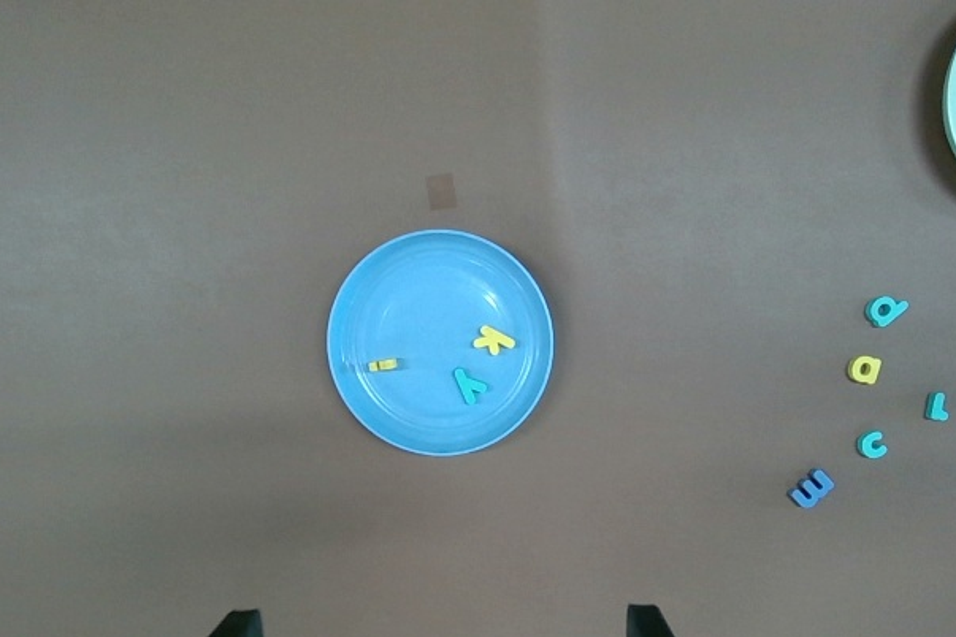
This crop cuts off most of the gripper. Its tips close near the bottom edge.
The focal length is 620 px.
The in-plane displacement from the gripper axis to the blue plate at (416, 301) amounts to 5 centimeters to the left and 10 centimeters up.
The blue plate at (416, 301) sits 41 centimeters from the gripper's fingertips.
